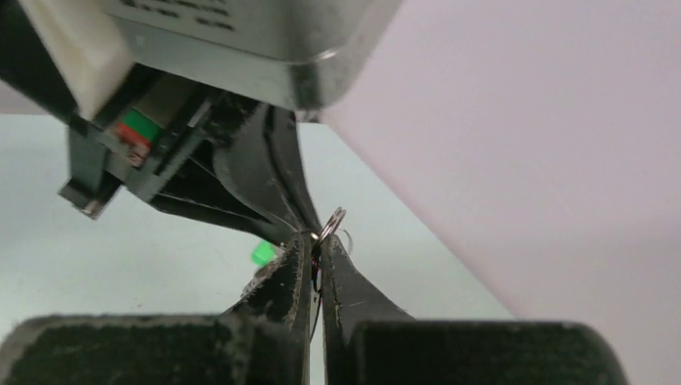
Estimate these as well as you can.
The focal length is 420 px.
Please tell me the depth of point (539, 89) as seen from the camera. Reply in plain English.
Looking through the camera, point (539, 89) is about 24.3 in away.
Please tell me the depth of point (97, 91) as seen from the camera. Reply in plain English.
Looking through the camera, point (97, 91) is about 3.2 in away.
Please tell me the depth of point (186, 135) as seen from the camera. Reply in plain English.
Looking through the camera, point (186, 135) is about 4.1 in away.
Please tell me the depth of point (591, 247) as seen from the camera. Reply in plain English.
Looking through the camera, point (591, 247) is about 23.1 in away.
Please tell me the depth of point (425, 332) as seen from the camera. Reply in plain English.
Looking through the camera, point (425, 332) is about 1.3 in away.
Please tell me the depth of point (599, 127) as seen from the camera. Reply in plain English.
Looking through the camera, point (599, 127) is about 22.4 in away.
